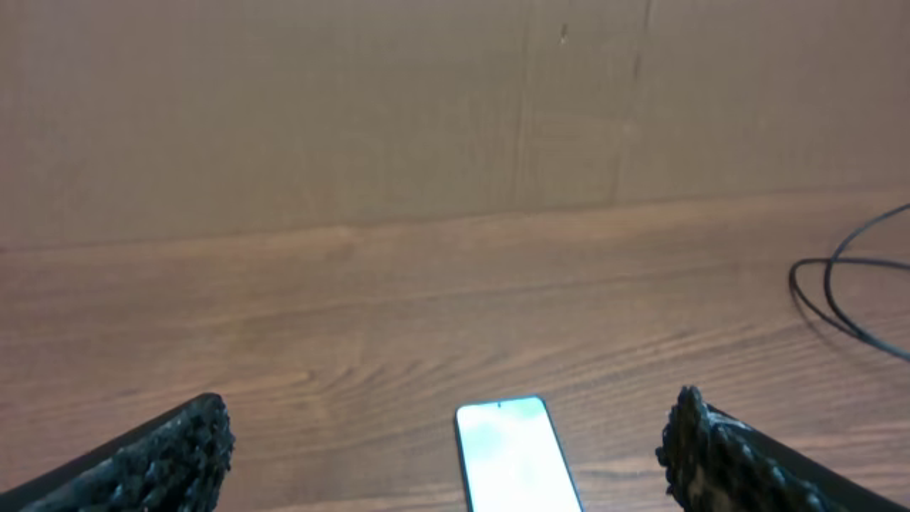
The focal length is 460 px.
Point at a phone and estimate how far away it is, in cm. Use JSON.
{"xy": [514, 461], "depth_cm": 34.0}
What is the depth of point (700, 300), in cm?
49.5
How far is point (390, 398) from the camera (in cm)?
39.6
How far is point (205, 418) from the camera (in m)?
0.09
